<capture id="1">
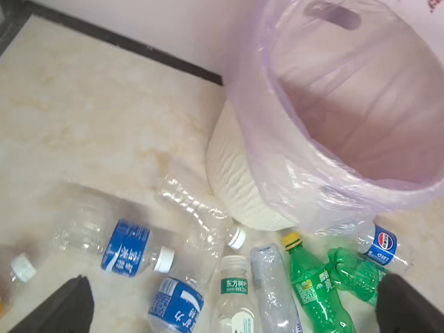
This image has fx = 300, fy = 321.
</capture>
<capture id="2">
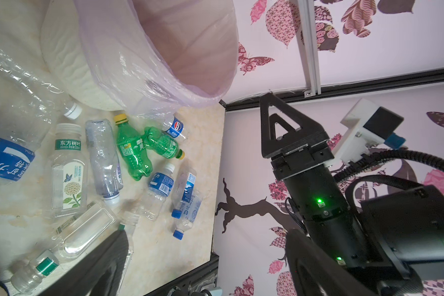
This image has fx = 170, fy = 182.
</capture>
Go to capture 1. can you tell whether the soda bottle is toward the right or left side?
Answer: right
